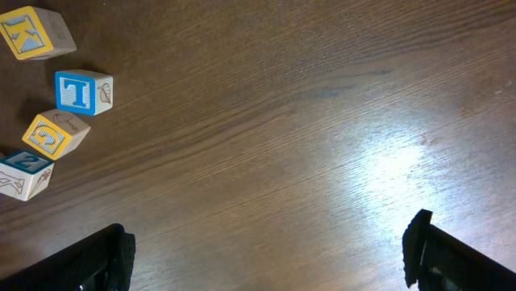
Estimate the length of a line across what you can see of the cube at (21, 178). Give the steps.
Physical size ≈ 4.2 cm
Opposite edges: (15, 197), (30, 152)
Apparent size = sqrt((30 - 15)^2 + (197 - 152)^2) = 47 px
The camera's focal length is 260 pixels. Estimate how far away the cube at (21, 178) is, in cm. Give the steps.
Distance from the camera = focal length * physical size / apparent size = 260 * 4.2 / 47 = 23.2 cm
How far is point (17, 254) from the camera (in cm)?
29.0
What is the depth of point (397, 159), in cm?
27.6
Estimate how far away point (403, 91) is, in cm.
25.3
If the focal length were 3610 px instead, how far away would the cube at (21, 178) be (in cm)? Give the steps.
Distance from the camera = focal length * physical size / apparent size = 3610 * 4.2 / 47 = 322.6 cm
